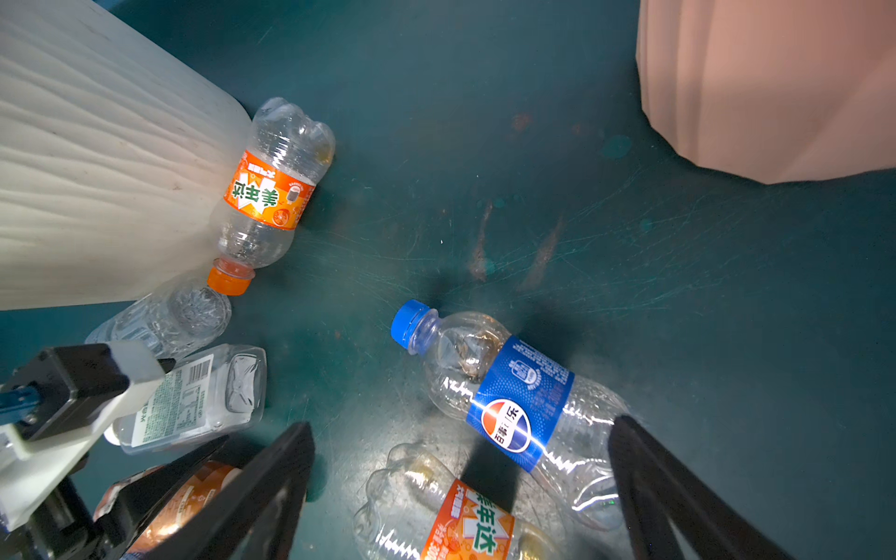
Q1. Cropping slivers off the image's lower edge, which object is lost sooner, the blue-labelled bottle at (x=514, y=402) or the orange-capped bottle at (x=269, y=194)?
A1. The blue-labelled bottle.

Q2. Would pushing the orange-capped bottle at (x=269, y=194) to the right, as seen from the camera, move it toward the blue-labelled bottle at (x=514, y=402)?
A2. Yes.

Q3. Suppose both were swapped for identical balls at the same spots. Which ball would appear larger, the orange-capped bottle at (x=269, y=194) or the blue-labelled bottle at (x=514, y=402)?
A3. The blue-labelled bottle.

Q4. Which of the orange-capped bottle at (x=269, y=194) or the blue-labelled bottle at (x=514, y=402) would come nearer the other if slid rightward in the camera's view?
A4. The orange-capped bottle.

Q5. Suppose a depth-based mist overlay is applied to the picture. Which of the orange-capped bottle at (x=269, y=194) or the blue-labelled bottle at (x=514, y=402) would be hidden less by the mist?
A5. The blue-labelled bottle.

